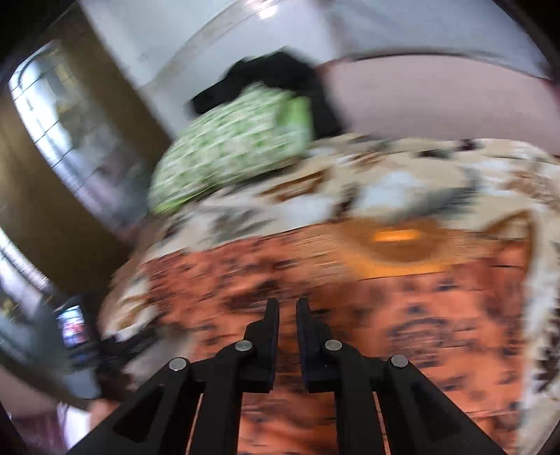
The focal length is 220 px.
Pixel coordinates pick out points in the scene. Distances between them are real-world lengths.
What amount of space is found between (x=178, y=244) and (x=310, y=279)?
1.240 ft

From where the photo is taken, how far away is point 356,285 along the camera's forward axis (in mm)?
233

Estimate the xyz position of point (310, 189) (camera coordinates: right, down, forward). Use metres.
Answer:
(0.050, -0.107, 0.397)

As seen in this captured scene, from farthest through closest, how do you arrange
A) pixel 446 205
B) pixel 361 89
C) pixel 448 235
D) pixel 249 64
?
pixel 249 64
pixel 361 89
pixel 446 205
pixel 448 235

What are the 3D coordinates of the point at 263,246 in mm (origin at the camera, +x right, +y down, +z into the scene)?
(-32, 0, 340)

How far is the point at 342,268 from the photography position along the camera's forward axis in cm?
25.7

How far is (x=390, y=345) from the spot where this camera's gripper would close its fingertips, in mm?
126

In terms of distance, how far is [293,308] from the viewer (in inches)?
9.78

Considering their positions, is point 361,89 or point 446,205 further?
point 361,89

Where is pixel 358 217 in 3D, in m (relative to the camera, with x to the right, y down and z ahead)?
(0.108, -0.042, 0.296)

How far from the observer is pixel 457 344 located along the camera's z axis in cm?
14.1

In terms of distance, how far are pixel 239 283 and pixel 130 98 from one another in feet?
4.01

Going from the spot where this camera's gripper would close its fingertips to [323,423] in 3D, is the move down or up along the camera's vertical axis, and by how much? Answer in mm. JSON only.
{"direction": "down", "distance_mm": 123}

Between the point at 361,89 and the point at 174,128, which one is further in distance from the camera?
the point at 174,128

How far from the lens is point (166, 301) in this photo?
33.8 cm

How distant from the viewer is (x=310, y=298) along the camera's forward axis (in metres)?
0.25

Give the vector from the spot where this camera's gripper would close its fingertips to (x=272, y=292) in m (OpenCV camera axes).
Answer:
(-0.016, 0.024, 0.151)

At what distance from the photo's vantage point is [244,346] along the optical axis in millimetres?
76

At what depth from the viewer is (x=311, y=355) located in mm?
76

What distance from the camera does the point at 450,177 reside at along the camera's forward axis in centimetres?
26.2

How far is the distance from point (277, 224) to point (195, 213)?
302mm

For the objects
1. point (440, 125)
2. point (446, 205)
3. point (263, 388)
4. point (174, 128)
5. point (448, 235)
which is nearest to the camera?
point (263, 388)

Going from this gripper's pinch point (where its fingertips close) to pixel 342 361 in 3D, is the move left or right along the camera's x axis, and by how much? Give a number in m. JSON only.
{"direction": "right", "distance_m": 0.020}

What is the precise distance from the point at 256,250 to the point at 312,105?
0.37m

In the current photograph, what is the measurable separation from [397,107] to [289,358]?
1.570 feet

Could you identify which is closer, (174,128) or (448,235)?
(448,235)

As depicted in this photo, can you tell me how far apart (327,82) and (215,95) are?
293 millimetres
